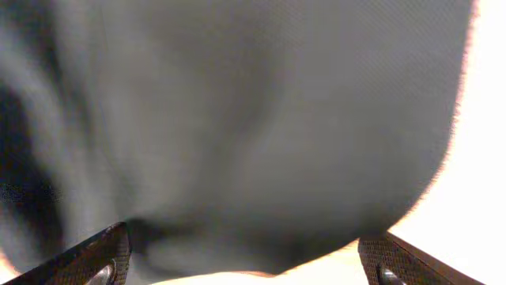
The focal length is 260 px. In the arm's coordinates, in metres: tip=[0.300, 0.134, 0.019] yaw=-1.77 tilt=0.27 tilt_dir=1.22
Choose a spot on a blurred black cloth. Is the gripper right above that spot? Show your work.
Blurred black cloth: at (253, 119)
Where the gripper would land: (260, 209)
Gap right in the image ≈ -0.005 m
Gap up in the image ≈ 0.039 m
Image right, in the arm's axes = (cos(yaw), sin(yaw)) = (cos(-1.77), sin(-1.77)) = (-0.198, -0.980)
Image up, in the arm's axes = (-sin(yaw), cos(yaw)) = (0.980, -0.198)
Move = gap right × image right + gap up × image up = -0.005 × (-0.198, -0.980) + 0.039 × (0.980, -0.198) = (0.039, -0.003) m
New position = tip + move = (0.300, 0.134) + (0.039, -0.003) = (0.339, 0.131) m
Distance to move = √(0.039² + (-0.003)²) = 0.039 m
Lined up (within 0.02 m)? 0.039 ≥ 0.02, so no
